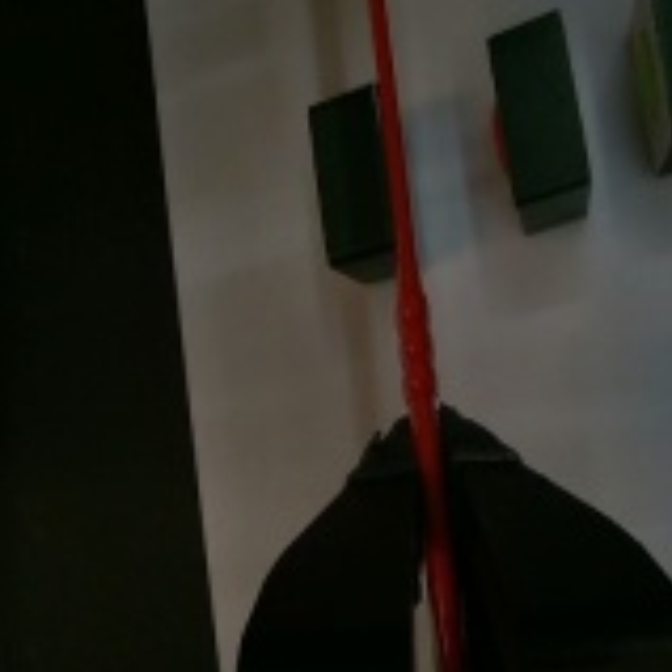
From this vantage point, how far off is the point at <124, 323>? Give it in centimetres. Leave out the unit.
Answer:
27.4
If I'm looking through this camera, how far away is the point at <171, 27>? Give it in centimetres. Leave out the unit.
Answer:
27.4
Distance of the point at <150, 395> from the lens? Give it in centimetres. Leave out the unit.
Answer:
26.8
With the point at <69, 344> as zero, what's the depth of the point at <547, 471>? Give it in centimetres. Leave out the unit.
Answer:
-7.0
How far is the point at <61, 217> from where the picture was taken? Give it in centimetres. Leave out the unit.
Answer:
28.8
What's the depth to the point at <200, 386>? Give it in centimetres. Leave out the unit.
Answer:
26.1
